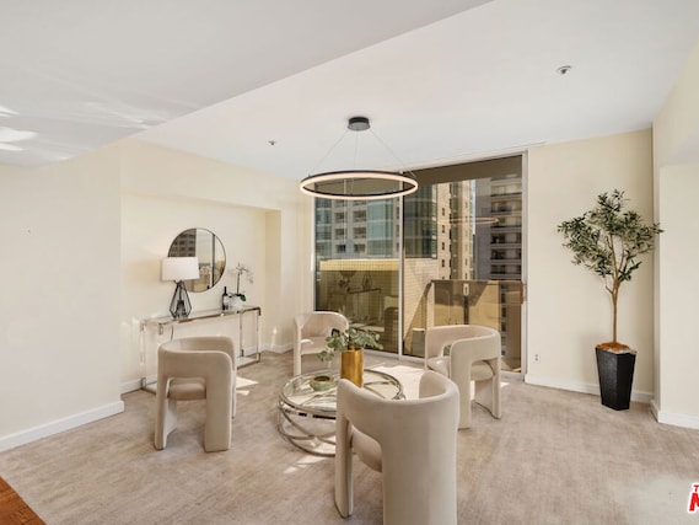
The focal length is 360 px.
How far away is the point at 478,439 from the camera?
3.05 meters

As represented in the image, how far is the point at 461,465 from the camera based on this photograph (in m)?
2.66

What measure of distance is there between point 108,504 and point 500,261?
449 cm

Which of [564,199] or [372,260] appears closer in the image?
[564,199]

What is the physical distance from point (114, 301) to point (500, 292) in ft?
14.6

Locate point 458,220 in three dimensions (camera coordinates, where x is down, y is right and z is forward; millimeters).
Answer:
(-579, 1511, 5009)

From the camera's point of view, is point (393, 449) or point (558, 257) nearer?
point (393, 449)

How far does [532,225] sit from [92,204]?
477 centimetres

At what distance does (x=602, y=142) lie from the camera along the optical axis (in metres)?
4.00

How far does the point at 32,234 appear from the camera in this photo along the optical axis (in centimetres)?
311

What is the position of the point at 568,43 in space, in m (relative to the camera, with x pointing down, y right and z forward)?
(-1.38, 1.38, 2.28)

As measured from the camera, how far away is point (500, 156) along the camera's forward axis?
4664 millimetres

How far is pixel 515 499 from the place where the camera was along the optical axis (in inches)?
89.9

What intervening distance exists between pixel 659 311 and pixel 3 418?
578cm

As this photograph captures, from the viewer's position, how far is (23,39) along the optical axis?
4.30 ft

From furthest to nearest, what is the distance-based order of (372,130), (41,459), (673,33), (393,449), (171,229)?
1. (171,229)
2. (372,130)
3. (41,459)
4. (673,33)
5. (393,449)

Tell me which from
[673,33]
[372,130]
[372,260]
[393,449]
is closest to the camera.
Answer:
[393,449]

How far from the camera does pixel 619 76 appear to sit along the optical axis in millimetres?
2707

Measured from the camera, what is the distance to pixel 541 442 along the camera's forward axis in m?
3.00

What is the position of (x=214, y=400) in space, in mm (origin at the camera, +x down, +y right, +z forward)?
(1072, -1053, 2853)

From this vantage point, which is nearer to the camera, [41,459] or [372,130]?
[41,459]

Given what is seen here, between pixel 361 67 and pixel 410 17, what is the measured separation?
4.75 feet

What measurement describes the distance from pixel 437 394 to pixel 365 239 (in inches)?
152
